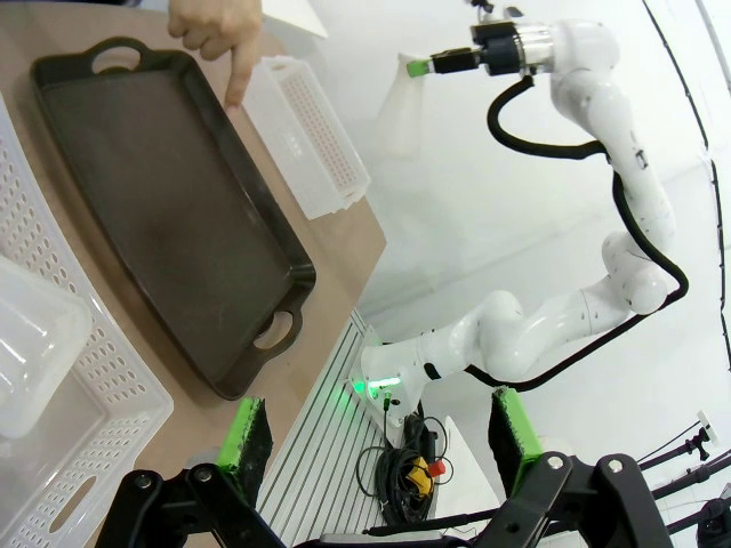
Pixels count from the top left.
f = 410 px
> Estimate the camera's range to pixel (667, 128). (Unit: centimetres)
Somewhere near 113.8 cm.
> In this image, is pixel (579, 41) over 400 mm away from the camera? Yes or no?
yes
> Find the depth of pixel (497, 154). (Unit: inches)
Looks like 55.5 in.
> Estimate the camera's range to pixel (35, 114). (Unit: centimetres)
I'd say 27.6 cm.
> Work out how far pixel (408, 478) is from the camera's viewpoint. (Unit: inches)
I'd estimate 38.9 in.
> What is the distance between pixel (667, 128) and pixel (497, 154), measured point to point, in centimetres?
67.1 cm or so.
